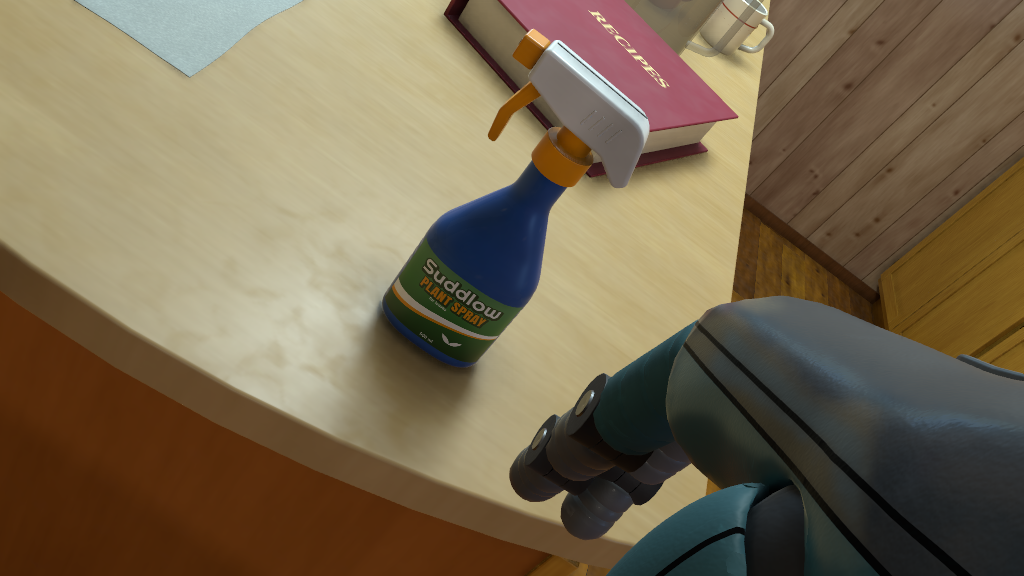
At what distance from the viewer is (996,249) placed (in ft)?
9.388

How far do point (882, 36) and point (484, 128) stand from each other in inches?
106.09

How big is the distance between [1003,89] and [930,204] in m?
0.494

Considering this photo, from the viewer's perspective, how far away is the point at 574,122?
1.557 ft

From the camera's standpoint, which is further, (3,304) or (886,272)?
(886,272)

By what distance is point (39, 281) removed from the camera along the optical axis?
0.465 metres

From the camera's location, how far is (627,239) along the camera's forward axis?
2.768ft

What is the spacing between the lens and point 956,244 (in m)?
3.119

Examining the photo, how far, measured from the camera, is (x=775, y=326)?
0.373ft

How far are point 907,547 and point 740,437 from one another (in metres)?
0.037

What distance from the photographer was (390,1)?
90.5 cm

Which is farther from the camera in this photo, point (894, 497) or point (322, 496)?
point (322, 496)

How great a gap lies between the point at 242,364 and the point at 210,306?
1.75 inches

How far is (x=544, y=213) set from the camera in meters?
0.516

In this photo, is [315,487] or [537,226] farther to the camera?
[315,487]

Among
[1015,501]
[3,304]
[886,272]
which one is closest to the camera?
[1015,501]

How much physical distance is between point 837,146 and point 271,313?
3.149m

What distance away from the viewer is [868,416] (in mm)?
81

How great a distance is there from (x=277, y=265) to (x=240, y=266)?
0.026 metres

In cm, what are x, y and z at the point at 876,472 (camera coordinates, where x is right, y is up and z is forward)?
(3.2, -1.6, 7.4)

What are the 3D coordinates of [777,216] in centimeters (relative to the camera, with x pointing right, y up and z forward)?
(111.1, 29.9, 349.7)

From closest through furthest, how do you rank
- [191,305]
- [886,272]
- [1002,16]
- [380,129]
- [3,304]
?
[191,305] < [3,304] < [380,129] < [1002,16] < [886,272]

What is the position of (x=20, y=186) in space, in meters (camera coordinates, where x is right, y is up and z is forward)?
(-0.289, 0.060, 0.491)
